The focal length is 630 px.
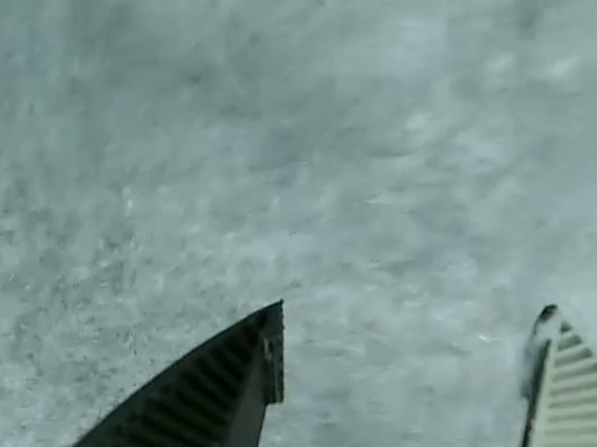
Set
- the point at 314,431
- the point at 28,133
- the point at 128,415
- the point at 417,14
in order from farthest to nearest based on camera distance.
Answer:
1. the point at 314,431
2. the point at 28,133
3. the point at 417,14
4. the point at 128,415

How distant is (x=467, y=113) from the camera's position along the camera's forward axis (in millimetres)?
158

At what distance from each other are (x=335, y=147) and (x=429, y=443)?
96 millimetres

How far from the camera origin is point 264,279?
0.589ft

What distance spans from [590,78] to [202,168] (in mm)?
101

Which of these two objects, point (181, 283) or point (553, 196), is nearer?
point (553, 196)

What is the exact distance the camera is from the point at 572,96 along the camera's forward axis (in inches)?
6.06

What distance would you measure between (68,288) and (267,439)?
0.251 ft

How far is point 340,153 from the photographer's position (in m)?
0.166

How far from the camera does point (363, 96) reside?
6.31 inches

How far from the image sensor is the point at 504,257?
0.553ft

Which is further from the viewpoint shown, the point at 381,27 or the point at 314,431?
the point at 314,431

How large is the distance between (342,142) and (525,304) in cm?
6.8

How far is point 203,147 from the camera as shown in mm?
169

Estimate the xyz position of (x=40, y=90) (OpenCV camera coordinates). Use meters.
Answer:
(-0.068, -0.035, 0.169)

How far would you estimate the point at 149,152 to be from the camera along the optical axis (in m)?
0.171

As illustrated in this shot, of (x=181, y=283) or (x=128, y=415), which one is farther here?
(x=181, y=283)

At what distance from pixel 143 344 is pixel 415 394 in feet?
0.273

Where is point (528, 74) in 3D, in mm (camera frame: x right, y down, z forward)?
(56, -37, 154)

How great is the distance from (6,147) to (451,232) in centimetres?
12.4

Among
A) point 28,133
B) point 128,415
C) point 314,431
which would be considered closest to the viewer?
point 128,415

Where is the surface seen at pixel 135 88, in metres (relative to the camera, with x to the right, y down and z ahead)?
(-0.043, -0.035, 0.166)

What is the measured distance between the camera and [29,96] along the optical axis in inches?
6.69
